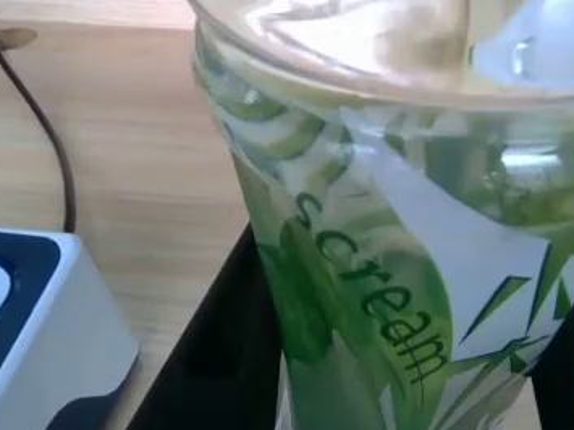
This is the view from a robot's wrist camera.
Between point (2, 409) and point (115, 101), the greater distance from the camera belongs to point (115, 101).
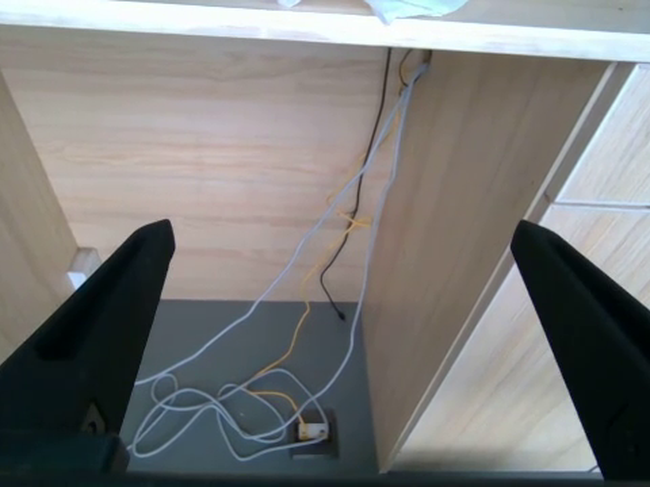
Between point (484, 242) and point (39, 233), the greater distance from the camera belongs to point (39, 233).
